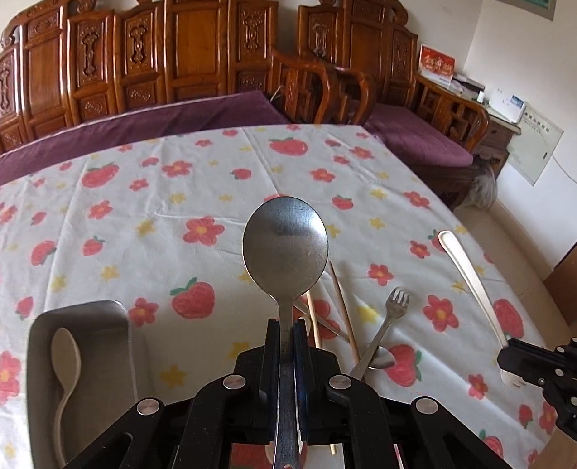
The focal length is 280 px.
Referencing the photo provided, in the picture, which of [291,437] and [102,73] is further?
[102,73]

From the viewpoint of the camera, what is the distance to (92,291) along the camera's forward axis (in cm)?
27.2

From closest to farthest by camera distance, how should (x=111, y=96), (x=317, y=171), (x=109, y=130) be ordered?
(x=317, y=171) → (x=109, y=130) → (x=111, y=96)

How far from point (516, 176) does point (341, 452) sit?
6.025 feet

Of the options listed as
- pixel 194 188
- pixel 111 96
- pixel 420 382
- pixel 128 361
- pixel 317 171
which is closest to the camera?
pixel 128 361

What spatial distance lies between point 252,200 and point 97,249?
240mm

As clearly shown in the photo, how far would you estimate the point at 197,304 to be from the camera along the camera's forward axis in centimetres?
28.5

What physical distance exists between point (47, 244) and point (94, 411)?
27.2cm

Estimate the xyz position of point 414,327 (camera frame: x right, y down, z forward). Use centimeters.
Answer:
(15.1, 10.8, 29.4)

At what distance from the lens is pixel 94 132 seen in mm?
805

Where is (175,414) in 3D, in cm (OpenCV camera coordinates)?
(-3.5, 5.4, 6.6)

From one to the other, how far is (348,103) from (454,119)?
0.68 metres

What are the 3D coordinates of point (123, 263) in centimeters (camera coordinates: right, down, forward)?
(-20.9, 3.2, 30.8)

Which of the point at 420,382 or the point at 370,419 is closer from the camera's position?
the point at 370,419

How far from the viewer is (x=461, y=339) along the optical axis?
286mm

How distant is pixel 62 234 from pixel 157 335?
0.25m

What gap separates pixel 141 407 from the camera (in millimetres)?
60

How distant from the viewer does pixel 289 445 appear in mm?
71

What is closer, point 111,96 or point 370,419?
point 370,419

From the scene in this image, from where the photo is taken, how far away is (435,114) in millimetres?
1196

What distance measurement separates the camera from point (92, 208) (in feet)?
1.21

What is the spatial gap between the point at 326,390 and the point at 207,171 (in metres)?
0.45

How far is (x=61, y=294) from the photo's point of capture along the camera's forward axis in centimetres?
25.9
